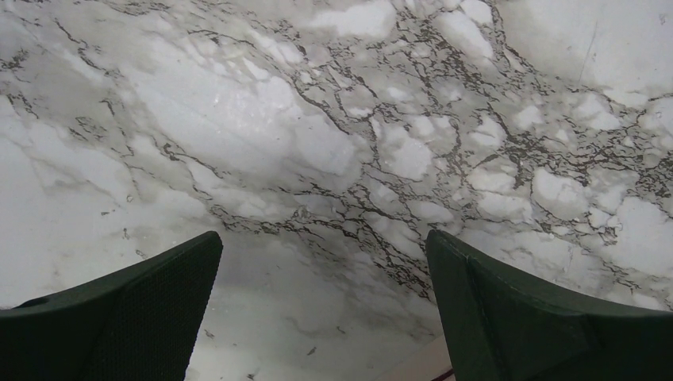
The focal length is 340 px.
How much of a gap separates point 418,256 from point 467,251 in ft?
0.245

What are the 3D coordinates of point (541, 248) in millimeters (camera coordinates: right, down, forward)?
(116, 31, 196)

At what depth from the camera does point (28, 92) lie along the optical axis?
0.504ft

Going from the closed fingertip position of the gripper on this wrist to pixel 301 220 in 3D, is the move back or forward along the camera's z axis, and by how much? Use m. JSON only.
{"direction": "forward", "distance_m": 0.028}

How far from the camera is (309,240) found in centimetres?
17.9

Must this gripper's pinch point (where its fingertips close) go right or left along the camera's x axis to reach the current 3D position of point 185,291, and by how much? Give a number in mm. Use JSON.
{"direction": "left", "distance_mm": 44}

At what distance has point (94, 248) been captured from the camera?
0.167 m

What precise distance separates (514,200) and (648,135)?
0.285 ft

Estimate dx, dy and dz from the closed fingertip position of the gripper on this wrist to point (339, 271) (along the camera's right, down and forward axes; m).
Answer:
(0.007, 0.023, 0.034)

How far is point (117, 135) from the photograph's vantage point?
0.527 feet

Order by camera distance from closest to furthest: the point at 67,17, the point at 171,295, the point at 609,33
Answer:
the point at 171,295, the point at 67,17, the point at 609,33

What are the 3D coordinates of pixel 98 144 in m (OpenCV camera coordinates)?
(-0.113, -0.024, 0.160)

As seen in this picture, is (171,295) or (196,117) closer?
(171,295)

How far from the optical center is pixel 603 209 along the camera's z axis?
7.77 inches

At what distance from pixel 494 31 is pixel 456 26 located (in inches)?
0.82

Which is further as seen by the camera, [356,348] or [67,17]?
[356,348]

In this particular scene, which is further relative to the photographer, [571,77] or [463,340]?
[571,77]

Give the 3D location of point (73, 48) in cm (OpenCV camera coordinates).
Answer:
(-12.0, -6.6, 15.3)

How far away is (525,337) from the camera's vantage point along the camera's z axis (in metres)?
0.074

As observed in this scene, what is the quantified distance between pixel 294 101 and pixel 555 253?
0.556 feet

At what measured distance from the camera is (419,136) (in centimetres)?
17.8

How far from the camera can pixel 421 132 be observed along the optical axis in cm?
17.8

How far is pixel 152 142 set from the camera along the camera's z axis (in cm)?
16.3

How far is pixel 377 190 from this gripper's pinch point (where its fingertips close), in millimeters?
46

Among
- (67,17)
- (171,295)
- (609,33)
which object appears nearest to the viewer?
(171,295)

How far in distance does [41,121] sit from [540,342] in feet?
0.680

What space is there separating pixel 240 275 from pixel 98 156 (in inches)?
3.46
